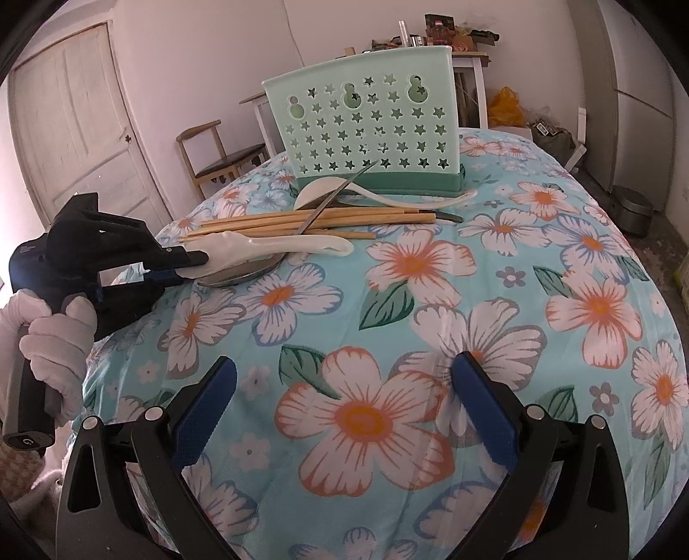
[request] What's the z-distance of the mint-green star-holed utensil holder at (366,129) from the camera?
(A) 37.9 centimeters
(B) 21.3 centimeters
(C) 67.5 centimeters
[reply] (B) 21.3 centimeters
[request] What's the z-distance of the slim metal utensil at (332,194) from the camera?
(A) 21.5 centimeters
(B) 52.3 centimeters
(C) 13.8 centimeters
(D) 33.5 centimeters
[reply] (A) 21.5 centimeters
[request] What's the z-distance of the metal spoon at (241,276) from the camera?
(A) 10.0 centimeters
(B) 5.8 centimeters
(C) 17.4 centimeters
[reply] (C) 17.4 centimeters
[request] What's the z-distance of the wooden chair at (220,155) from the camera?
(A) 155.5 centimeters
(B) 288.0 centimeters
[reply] (A) 155.5 centimeters
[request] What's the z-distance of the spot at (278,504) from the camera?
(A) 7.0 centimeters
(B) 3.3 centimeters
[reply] (A) 7.0 centimeters
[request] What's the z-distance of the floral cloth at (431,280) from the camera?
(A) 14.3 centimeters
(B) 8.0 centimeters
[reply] (A) 14.3 centimeters
